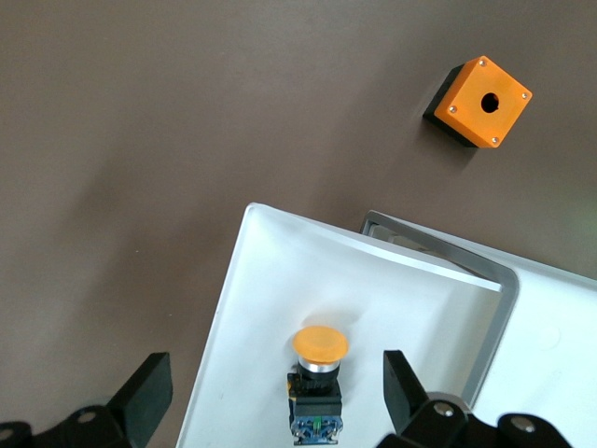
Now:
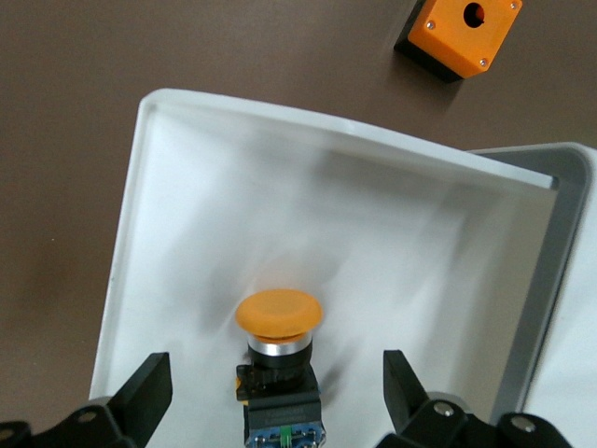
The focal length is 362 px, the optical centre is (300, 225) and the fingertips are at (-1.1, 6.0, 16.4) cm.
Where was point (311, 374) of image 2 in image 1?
[336, 385]
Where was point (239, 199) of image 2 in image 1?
[301, 267]
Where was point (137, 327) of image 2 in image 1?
[227, 342]
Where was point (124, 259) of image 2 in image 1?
[225, 300]
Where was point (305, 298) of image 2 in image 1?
[337, 336]
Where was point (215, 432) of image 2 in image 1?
[268, 414]
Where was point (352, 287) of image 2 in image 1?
[368, 329]
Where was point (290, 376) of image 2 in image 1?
[324, 386]
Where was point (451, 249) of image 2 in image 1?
[441, 307]
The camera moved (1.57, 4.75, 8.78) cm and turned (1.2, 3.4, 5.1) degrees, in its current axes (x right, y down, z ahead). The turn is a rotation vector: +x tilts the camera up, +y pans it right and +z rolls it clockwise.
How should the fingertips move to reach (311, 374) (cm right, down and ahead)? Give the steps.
Same point in image 1: (336, 385)
Lens distortion: small
Corrected for the turn = (336, 385) rotated by (-1.2, -3.4, -5.1) degrees = (329, 390)
Parallax in x = 329 - 311 = 18 px
Pixels from centre = 329 - 300 = 29 px
Depth = (focal length * move right - pixels from centre * move ahead) / parallax = (362 * 1.57 - 29 * 8.78) / 18 = (568.34 - 254.62) / 18 = 313.72 / 18 = 17.4 cm
Right of the camera = (x - centre x) * depth / focal length = (311 - 300) * 17.4 / 362 = 0.5 cm
Down from the camera = (y - centre y) * depth / focal length = (374 - 225) * 17.4 / 362 = 7.2 cm
Offset = (right, down, depth) - fingertips = (0.5, 7.2, 17.4) - (-1.1, 6.0, 16.4) = (1.6, 1.2, 1.0) cm
Would the fingertips close on that exact spot? maybe
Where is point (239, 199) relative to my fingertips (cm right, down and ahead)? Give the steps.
Same point in image 1: (301, 267)
Lens distortion: small
Corrected for the turn = (301, 267) rotated by (-1.2, -3.4, -5.1) degrees = (284, 275)
Parallax in y = 275 - 199 = 76 px
Pixels from centre = 275 - 225 = 50 px
Depth = (focal length * move down - pixels from centre * move ahead) / parallax = (362 * 4.75 - 50 * 8.78) / 76 = (1719.5 - 439) / 76 = 1280.5 / 76 = 16.8 cm
Right of the camera = (x - centre x) * depth / focal length = (239 - 300) * 16.8 / 362 = -2.8 cm
Down from the camera = (y - centre y) * depth / focal length = (199 - 225) * 16.8 / 362 = -1.2 cm
Offset = (right, down, depth) - fingertips = (-2.8, -1.2, 16.8) - (-1.1, 6.0, 16.4) = (-1.7, -7.2, 0.4) cm
Would the fingertips close on that exact spot? no
